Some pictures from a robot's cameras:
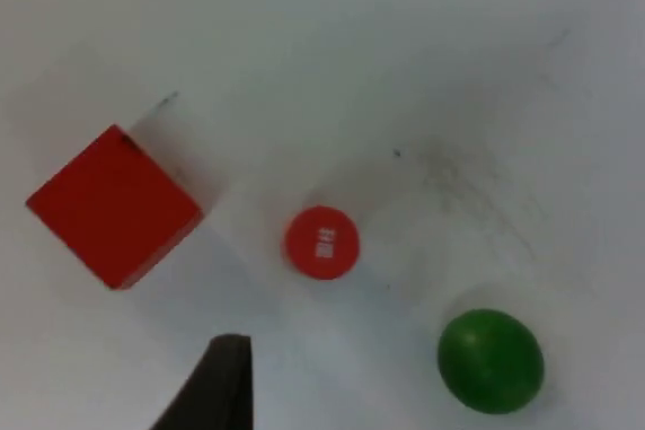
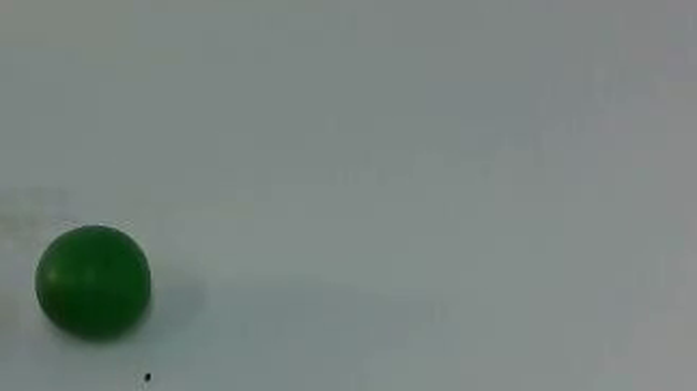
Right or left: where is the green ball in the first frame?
Right.
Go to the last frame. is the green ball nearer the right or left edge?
Left.
